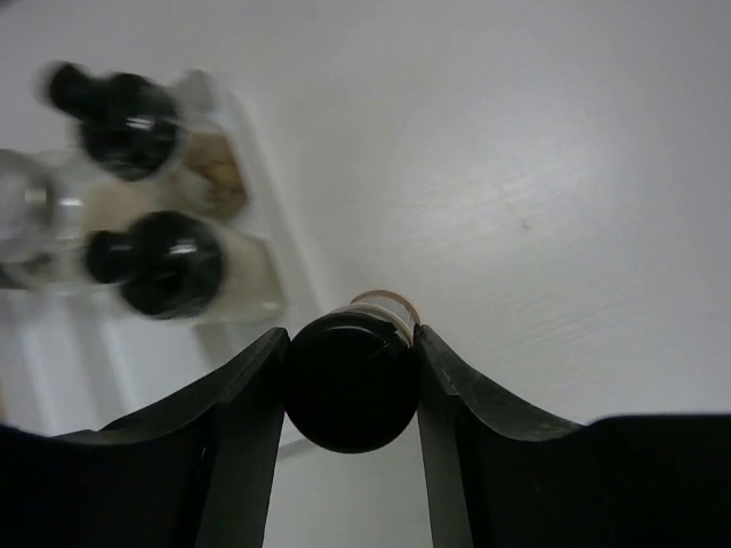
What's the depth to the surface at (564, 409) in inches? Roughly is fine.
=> ~11 in
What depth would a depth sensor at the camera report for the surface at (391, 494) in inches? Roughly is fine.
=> ~11 in
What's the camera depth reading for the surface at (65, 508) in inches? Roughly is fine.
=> ~2 in
